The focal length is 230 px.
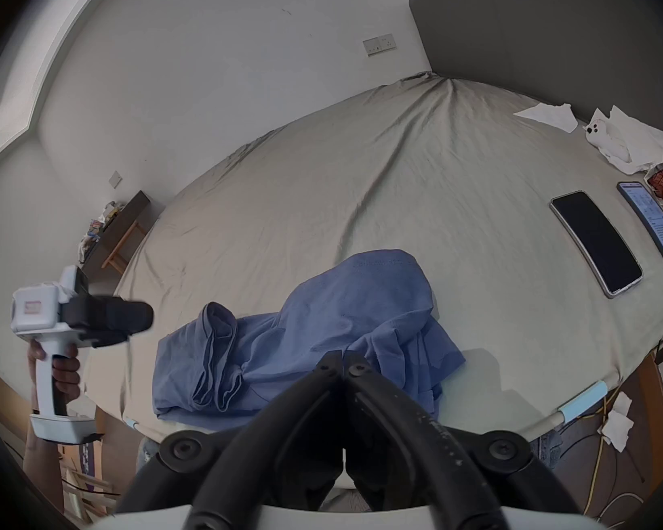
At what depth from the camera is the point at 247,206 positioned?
1.929 feet

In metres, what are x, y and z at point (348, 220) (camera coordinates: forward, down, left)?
(0.361, -0.072, -0.027)

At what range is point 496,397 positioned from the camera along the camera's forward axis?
0.139m

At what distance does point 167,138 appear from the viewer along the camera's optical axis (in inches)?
46.09

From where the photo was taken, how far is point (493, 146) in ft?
1.063

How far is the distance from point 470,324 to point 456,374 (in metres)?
0.050

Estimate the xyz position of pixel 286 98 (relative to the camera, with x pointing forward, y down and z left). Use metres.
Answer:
(1.093, -0.966, 0.283)

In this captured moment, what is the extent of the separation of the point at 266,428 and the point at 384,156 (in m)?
0.503

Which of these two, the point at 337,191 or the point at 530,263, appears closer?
the point at 530,263

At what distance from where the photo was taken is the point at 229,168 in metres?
1.024

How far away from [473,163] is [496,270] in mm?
224

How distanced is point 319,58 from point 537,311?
4.723ft

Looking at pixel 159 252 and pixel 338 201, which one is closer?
pixel 338 201

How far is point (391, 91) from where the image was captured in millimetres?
869

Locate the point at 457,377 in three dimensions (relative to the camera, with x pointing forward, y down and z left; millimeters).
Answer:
(167, 101, -109)

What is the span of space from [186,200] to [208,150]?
450 millimetres

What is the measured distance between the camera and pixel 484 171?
29.8cm

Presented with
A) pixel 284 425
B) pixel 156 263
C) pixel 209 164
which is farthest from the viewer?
pixel 209 164

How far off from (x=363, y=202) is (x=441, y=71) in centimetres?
112.9

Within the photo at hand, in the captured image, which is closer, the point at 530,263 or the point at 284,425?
the point at 284,425

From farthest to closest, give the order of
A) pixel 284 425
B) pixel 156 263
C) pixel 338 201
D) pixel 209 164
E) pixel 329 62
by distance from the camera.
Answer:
pixel 209 164 > pixel 329 62 > pixel 156 263 > pixel 338 201 > pixel 284 425

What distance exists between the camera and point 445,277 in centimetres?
23.1

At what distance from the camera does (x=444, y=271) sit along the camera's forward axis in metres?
0.235
